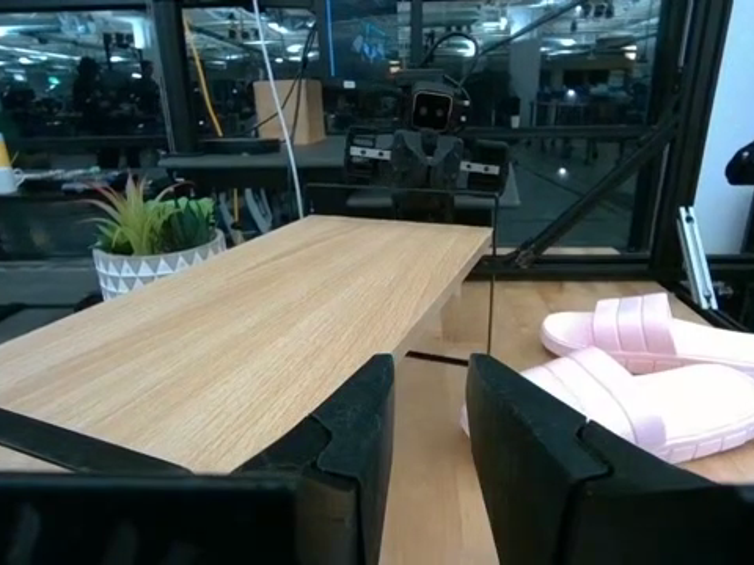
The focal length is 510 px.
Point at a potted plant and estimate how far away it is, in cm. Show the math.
Location: (159, 234)
Edge pixels: (93, 249), (213, 202)
Size in pixels = √((213 − 93)² + (249 − 202)²) = 129 px
Actual size ≈ 13.2 cm
Depth = focal length × actual size ÷ size in pixels = 510 × 13.2 ÷ 129 = 52.2 cm
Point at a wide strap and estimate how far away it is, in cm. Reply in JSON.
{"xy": [630, 320], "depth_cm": 51.1}
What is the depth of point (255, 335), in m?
0.277
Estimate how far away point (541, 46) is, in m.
2.961
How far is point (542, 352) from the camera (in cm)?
56.6
